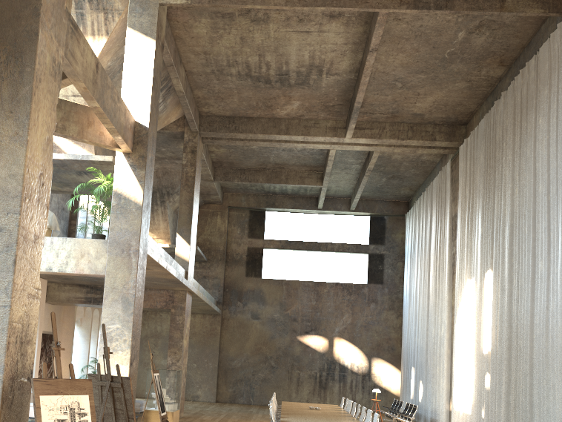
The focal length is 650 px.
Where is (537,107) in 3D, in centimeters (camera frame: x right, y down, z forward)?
(527, -208, 1413)

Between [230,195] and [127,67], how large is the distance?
16.6m

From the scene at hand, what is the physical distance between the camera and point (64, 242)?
41.9 ft

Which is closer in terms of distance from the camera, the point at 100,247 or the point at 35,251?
the point at 35,251

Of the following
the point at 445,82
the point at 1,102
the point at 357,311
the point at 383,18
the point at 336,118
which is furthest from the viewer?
the point at 357,311

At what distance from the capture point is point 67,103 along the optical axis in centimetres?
1207

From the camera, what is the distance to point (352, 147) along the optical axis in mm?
21368

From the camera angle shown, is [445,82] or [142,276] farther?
[445,82]

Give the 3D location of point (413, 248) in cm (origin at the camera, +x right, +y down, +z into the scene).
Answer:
(532, 155, 2660)

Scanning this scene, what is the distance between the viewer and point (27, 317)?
5.60 meters

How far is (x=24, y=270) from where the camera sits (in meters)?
5.53

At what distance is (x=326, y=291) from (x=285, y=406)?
13159 millimetres

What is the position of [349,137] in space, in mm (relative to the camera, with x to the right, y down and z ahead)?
(2073, -2197, 20466)

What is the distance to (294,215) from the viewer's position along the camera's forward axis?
5911 cm

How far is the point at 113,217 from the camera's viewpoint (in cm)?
1247

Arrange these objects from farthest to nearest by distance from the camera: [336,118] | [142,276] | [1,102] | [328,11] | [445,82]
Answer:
[336,118], [445,82], [328,11], [142,276], [1,102]

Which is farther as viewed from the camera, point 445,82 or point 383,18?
point 445,82

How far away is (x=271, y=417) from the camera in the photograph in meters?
11.3

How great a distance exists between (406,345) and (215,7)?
16.9 m

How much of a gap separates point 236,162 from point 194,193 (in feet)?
17.3

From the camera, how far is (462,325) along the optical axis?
18.4m

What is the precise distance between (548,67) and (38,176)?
11257mm

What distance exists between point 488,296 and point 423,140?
6043mm
